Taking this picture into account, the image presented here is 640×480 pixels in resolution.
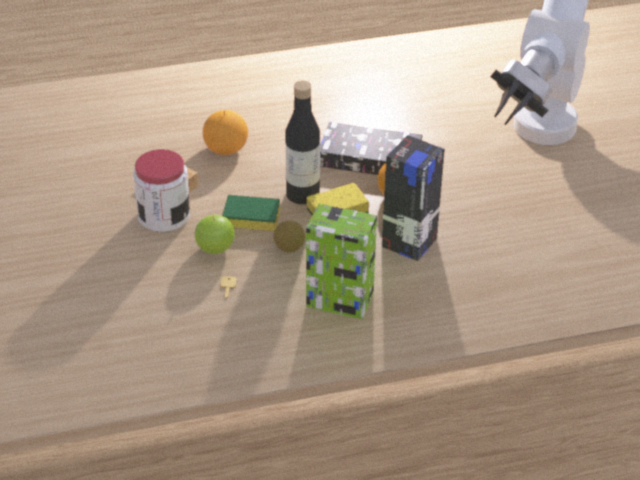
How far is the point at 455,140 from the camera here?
8.041 ft

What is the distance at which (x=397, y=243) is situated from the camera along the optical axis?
2195 millimetres

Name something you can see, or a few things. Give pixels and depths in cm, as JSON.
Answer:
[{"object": "box", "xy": [340, 260], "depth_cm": 202.2}, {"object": "bottle", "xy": [302, 147], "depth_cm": 222.4}]

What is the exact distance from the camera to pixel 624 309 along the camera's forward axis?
6.928ft

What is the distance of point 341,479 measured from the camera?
2824 mm

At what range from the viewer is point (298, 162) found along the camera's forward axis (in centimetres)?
224.5

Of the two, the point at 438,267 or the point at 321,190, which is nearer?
the point at 438,267

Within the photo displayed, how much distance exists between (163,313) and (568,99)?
83.8cm

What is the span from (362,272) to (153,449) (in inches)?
41.11

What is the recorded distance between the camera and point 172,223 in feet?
7.327

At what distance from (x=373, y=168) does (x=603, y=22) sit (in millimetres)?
724

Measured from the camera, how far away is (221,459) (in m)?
2.863

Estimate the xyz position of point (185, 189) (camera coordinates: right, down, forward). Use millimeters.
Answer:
(-227, -85, 2218)

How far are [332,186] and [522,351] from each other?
0.492 metres

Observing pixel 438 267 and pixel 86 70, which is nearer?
pixel 438 267

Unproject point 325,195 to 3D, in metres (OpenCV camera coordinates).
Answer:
(0.010, -0.077, 2.280)

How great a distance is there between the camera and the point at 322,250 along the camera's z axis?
79.54 inches

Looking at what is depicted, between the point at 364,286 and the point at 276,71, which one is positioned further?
the point at 276,71
